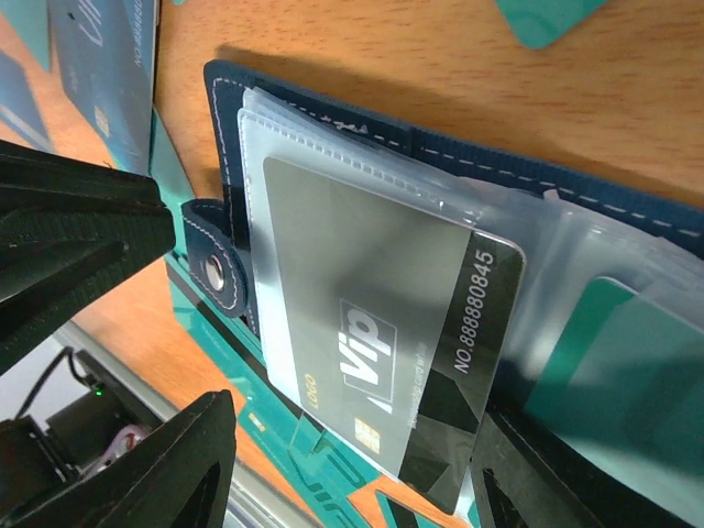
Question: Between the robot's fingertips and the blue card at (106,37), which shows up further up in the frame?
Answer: The blue card at (106,37).

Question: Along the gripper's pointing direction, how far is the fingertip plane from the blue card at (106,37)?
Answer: 2.7 in.

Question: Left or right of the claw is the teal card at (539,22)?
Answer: Right.

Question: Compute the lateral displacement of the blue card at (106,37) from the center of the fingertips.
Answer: 2.8 in left.

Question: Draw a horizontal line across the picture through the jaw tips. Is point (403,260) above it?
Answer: Yes.

